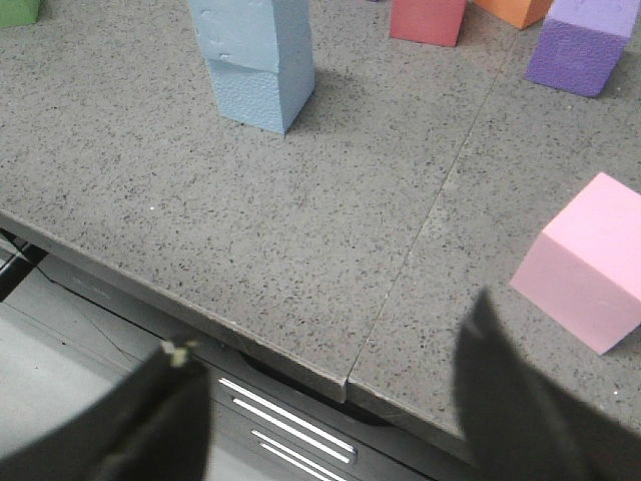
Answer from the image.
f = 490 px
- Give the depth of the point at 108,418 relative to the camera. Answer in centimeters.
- Measured from the camera, the point at 108,418 is 7.8 centimeters away.
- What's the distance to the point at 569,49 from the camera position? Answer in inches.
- The point at 569,49 lies at roughly 14.9 inches from the camera.
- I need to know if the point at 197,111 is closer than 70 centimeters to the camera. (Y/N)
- Y.
